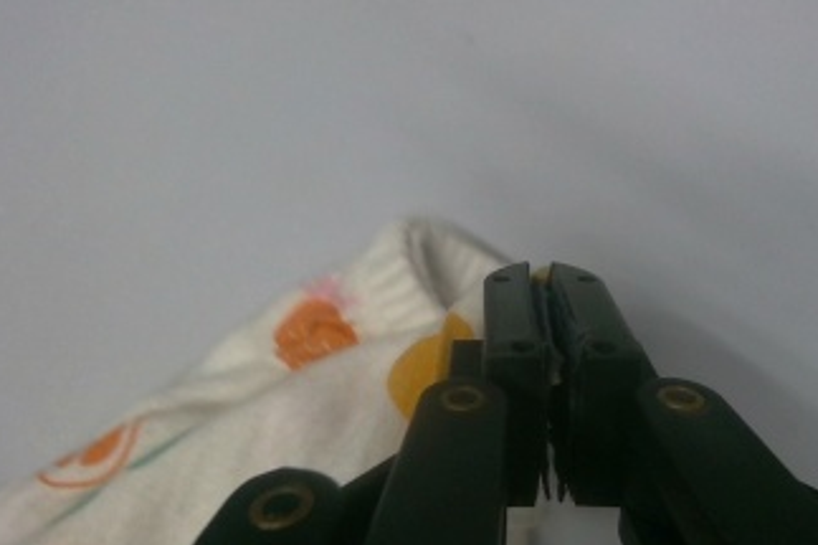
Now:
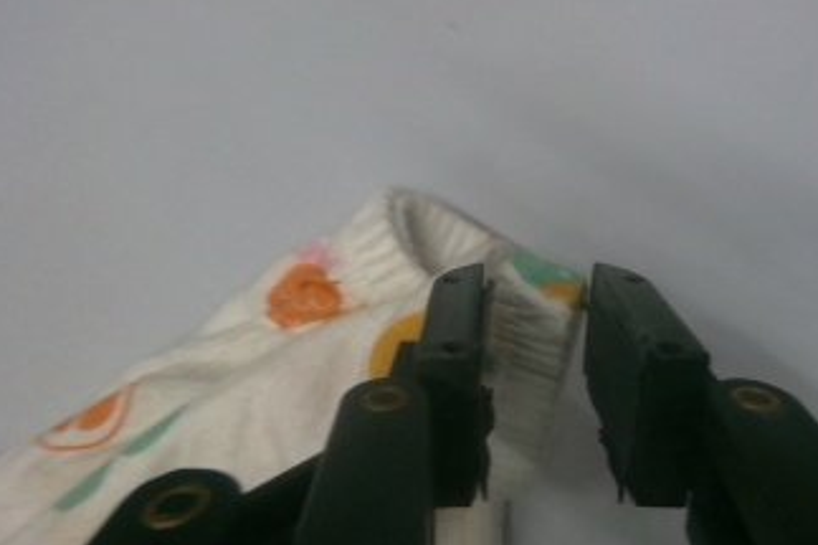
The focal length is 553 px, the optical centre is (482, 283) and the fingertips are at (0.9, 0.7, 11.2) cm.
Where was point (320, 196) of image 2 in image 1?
[327, 223]
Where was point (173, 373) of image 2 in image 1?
[179, 409]
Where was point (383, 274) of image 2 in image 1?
[403, 315]
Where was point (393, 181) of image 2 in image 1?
[406, 209]
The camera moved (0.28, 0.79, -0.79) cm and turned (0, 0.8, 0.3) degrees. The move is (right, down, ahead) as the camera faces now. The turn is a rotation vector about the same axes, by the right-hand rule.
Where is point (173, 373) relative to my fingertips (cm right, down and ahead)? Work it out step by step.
Match in image 1: (179, 409)
Lens distortion: small
Without the rotation = (179, 409) rotated by (0, -0.8, -0.3) degrees = (170, 412)
Disparity in y = 412 - 373 = 39 px
Pixels from centre = 412 - 283 = 129 px
Depth = (focal length * move down - pixels from centre * move ahead) / disparity = (553 * 0.79 - 129 * (-0.79)) / 39 = (436.87 - (-101.91)) / 39 = 538.78 / 39 = 13.8 cm
Right of the camera = (x - centre x) * depth / focal length = (173 - 482) * 13.8 / 553 = -7.7 cm
Down from the camera = (y - centre y) * depth / focal length = (373 - 283) * 13.8 / 553 = 2.2 cm
From the fingertips = (right, down, depth) - fingertips = (-7.7, 2.2, 13.8) - (0.9, 0.7, 11.2) = (-8.6, 1.5, 2.6) cm
Would closing now pinch that exact spot? no
